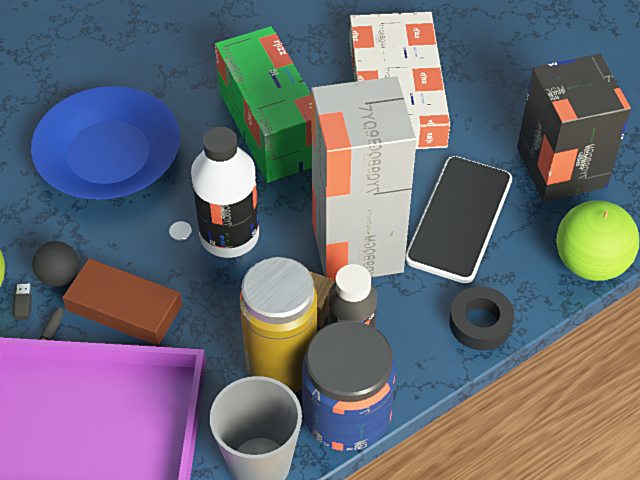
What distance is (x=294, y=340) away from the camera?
101.8 cm

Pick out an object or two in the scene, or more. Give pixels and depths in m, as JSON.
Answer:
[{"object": "plate", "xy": [105, 142], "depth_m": 1.261}, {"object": "jar", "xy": [278, 319], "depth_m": 0.991}]

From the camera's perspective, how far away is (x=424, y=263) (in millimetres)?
1167

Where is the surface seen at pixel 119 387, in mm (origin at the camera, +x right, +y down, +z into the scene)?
(-178, 131, 1095)

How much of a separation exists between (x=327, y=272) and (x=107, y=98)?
0.318 m

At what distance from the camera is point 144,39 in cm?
135.3

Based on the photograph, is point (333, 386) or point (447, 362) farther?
point (447, 362)

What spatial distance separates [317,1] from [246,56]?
7.38 inches

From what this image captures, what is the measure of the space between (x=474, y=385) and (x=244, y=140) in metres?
0.355

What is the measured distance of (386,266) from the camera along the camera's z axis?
115.7 cm

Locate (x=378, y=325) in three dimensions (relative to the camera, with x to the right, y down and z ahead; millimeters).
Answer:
(54, 79, 1137)

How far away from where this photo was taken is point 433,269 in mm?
1165

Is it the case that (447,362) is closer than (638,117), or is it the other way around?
(447,362)

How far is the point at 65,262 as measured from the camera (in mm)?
1134

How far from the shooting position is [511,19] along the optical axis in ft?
4.499

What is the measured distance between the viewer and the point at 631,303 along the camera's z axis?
2.047 metres

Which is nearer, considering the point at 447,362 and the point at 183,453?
the point at 183,453

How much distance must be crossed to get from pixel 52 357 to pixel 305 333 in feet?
0.811
